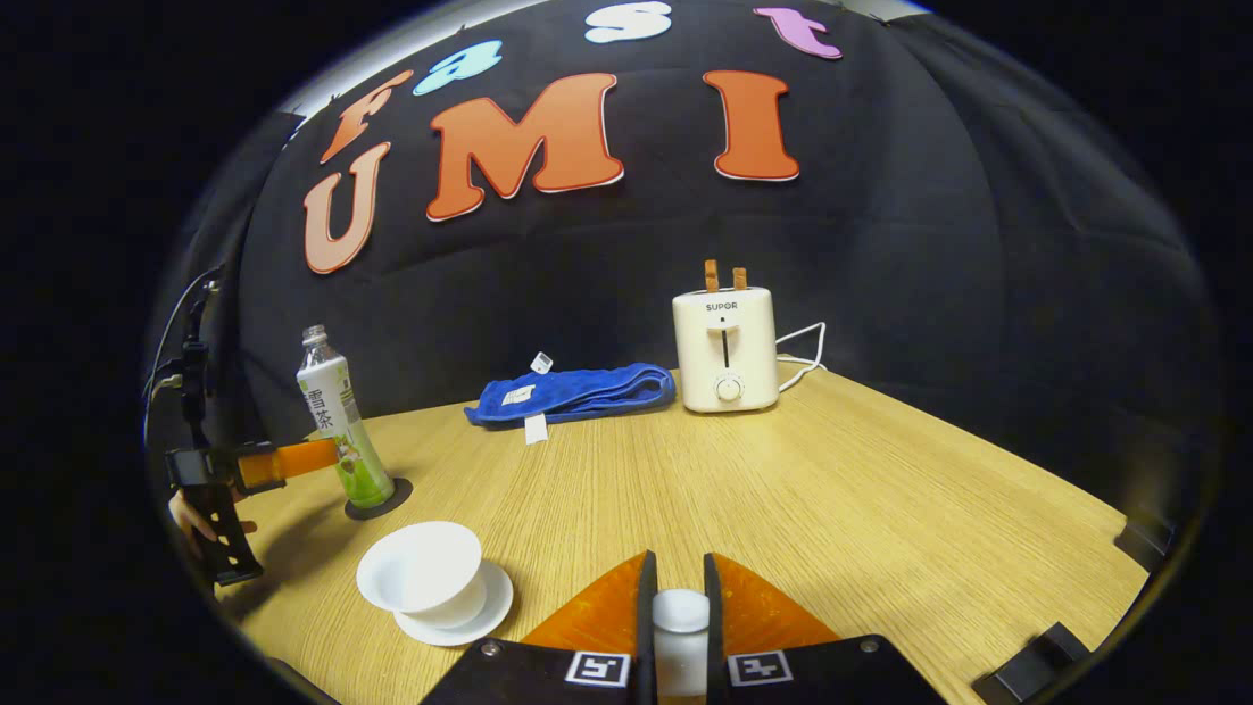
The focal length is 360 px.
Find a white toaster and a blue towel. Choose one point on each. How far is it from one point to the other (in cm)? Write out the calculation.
White toaster: pixel (720, 318), depth ~ 42.4 cm
Blue towel: pixel (588, 392), depth ~ 52.3 cm
Gap in the image plane ~ 20.4 cm
Depth gap = 52.3 - 42.4 = 9.9 cm
Distance = sqrt(gap in the image plane**2 + depth gap**2) = sqrt(20.4**2 + 9.9**2) = 22.7 cm
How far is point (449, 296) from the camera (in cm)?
57.7
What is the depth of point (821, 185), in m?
0.565
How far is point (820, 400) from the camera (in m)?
0.476
